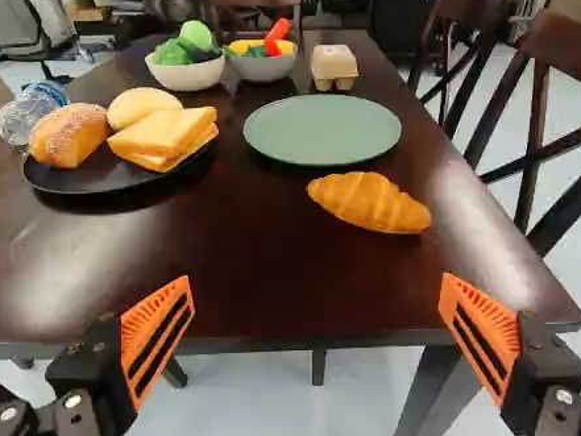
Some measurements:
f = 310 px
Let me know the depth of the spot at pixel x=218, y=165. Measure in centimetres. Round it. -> 46 centimetres.
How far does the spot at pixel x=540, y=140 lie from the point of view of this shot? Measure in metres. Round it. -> It's roughly 0.59 metres from the lens.
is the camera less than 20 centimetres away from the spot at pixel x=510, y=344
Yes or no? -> yes
